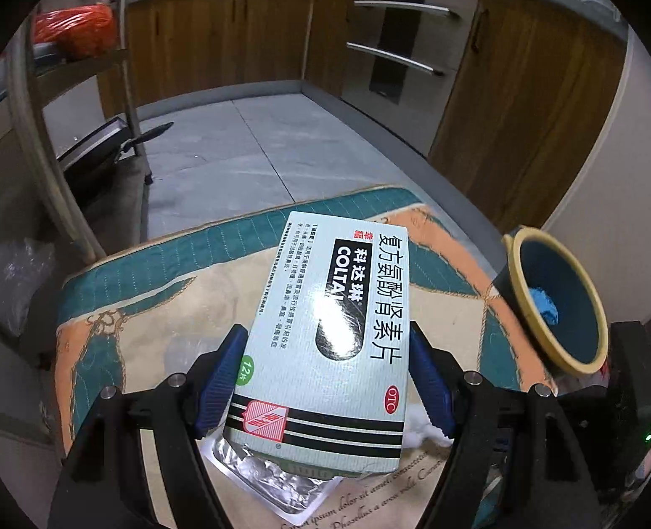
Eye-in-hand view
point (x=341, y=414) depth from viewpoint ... 0.085m.
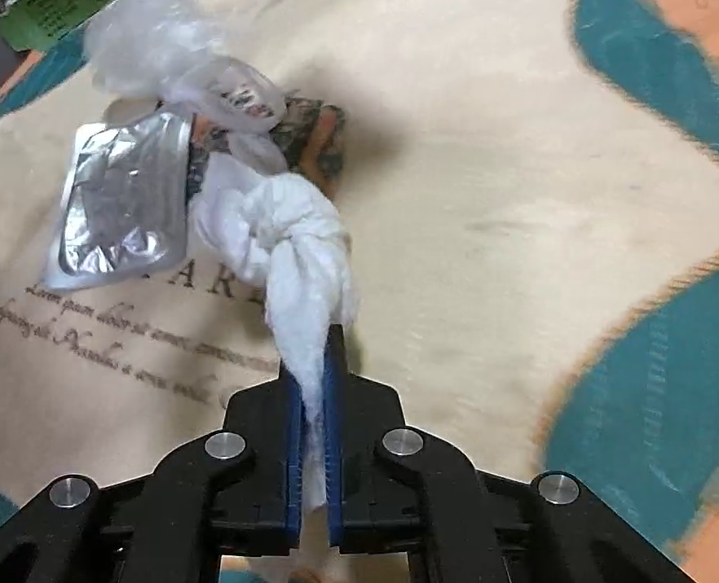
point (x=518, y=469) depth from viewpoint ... 0.127m.
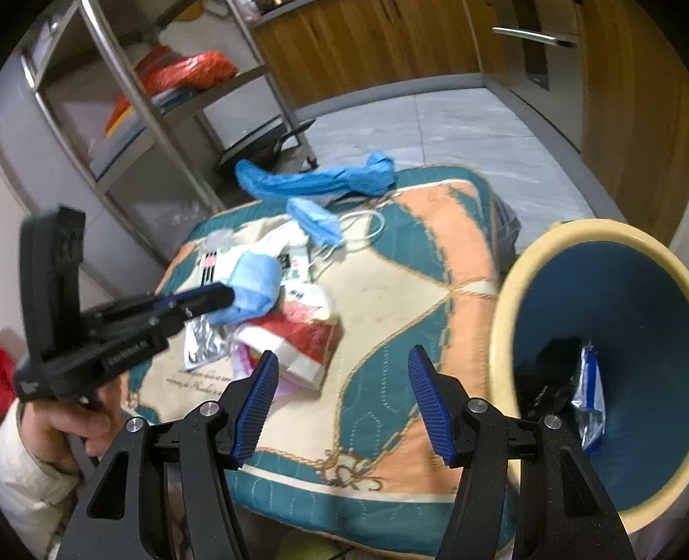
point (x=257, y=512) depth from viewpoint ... 0.155m.
